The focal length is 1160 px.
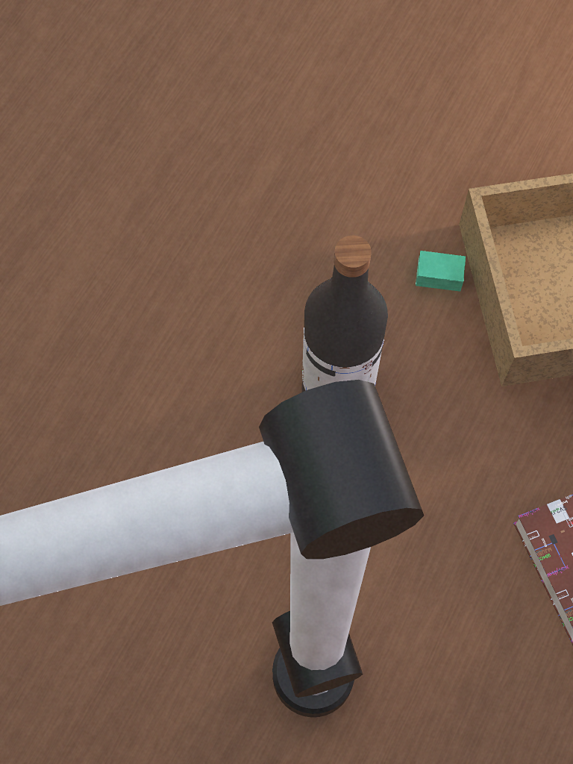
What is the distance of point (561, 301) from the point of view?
1.266 m

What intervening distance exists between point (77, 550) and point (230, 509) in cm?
8.4

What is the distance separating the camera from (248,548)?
1.162 metres

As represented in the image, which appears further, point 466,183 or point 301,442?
point 466,183

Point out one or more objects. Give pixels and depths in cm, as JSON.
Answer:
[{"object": "bottle", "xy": [344, 321], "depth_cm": 101.7}]

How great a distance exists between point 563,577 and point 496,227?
15.90 inches

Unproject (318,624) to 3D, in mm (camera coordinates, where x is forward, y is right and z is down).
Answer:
(762, 21, 159)

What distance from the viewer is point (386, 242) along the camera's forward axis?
51.08 inches

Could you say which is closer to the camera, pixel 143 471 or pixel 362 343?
pixel 362 343

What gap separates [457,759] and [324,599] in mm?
472

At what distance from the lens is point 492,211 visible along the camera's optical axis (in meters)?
1.269

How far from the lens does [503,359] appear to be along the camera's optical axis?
1.206m

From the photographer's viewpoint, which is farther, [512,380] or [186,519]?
[512,380]

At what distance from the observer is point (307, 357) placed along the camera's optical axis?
110.5 cm

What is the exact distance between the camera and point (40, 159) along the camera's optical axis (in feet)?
4.394

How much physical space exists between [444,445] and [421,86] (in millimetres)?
452

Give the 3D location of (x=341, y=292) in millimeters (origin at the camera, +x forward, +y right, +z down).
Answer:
(989, 47, -77)

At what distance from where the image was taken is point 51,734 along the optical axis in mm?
1093
